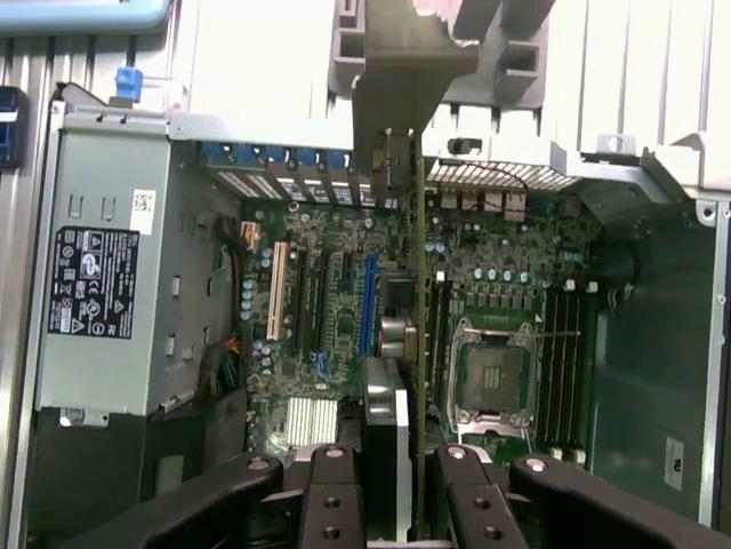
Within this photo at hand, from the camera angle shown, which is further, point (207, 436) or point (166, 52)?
point (166, 52)

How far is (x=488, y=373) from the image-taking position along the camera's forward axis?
40.2 cm

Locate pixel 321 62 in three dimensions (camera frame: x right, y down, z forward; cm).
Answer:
(-4.2, -21.2, 43.6)

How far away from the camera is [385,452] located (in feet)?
0.37

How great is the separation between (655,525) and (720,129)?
0.49m

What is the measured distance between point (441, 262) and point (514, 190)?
3.45 inches

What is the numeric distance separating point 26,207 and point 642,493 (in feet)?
1.91

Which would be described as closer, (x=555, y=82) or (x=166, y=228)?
(x=166, y=228)

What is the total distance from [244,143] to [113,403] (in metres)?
0.17

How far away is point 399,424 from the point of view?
11.2cm

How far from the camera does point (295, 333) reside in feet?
1.32

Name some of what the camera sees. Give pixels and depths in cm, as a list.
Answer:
- motherboard [332,344]: 40.6 cm
- CPU socket [492,365]: 40.2 cm
- gpu [417,344]: 12.6 cm

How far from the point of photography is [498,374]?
40.2 centimetres

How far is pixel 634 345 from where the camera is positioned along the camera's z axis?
0.35 m

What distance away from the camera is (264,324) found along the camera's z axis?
15.99 inches

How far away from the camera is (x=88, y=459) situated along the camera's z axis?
0.854ft

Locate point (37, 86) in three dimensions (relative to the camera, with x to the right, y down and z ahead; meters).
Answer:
(-0.322, -0.190, 0.437)

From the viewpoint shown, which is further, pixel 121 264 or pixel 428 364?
pixel 428 364
